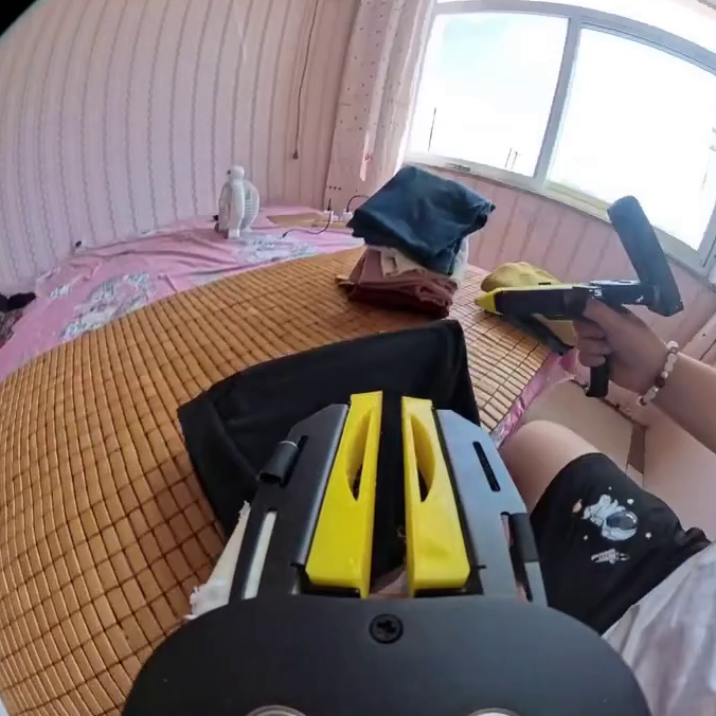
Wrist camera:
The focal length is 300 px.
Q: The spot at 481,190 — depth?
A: Somewhere near 142.3 centimetres.
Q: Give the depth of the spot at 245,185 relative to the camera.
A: Around 107.3 centimetres.
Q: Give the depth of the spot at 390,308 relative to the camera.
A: Roughly 71.4 centimetres from the viewpoint.
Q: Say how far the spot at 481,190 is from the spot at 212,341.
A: I'd say 155.7 centimetres.
